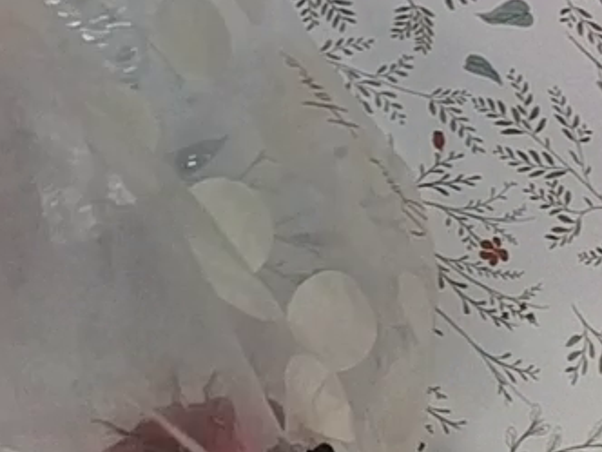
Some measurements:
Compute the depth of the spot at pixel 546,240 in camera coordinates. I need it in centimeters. 29.8 centimeters
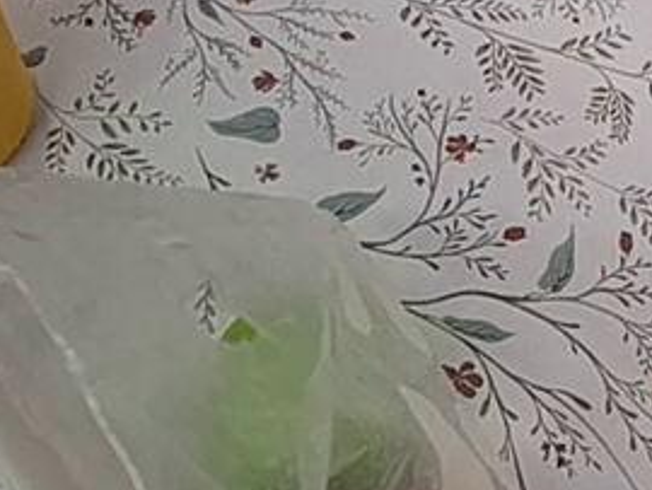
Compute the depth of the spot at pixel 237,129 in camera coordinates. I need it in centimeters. 37.6 centimeters
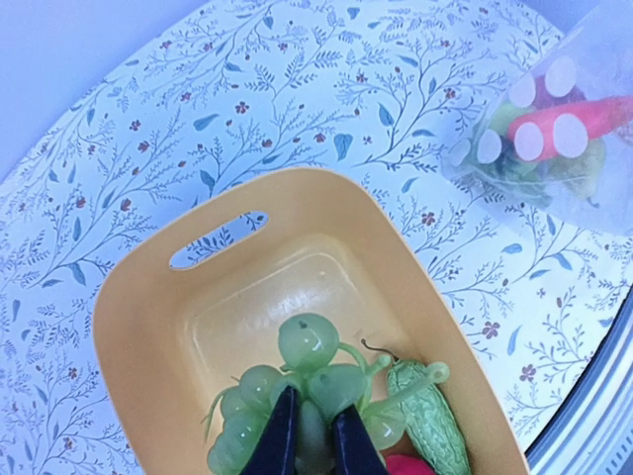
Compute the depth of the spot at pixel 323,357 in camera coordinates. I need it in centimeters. 9.8 centimeters
